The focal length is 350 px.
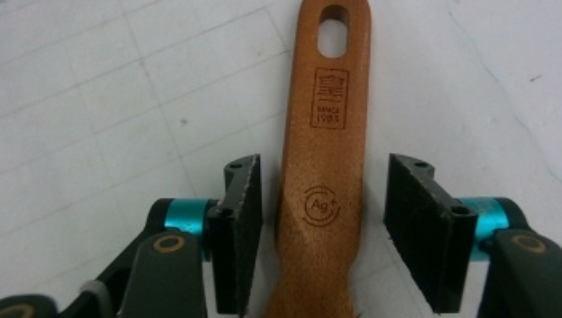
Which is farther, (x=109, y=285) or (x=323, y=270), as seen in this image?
(x=323, y=270)

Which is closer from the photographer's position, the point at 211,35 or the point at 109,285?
the point at 109,285

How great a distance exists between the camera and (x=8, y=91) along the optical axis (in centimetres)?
12.3

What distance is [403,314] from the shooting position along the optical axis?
0.326ft

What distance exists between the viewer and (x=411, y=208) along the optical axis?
0.079 m

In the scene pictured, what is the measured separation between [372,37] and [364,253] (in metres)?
0.073

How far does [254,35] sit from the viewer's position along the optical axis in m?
0.124

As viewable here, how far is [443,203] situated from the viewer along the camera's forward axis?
0.067 m

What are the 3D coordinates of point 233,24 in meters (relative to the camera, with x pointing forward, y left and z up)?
(0.125, 0.017, 0.048)

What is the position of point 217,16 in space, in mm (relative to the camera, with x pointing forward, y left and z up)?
(126, 22, 51)

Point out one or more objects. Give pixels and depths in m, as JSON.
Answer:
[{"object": "wooden spatula", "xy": [321, 187], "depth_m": 0.101}]

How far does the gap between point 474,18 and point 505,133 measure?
43 millimetres

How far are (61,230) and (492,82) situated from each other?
14.9cm

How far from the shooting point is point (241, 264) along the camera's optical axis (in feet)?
0.237

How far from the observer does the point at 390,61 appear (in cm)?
11.9

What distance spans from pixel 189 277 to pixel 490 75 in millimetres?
115

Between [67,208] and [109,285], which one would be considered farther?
[67,208]

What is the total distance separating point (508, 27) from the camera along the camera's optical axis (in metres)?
0.120
